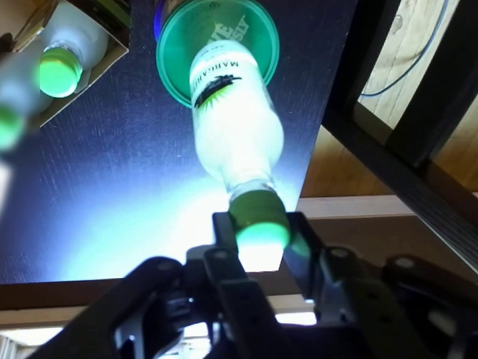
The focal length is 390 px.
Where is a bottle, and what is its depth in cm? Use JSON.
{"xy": [74, 36], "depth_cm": 26.2}
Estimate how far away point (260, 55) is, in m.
0.276
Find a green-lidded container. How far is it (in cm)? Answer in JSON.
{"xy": [205, 21], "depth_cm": 25.8}
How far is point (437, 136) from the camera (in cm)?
36.8
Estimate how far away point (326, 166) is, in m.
1.503
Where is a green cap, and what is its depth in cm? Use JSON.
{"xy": [60, 69], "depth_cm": 22.9}
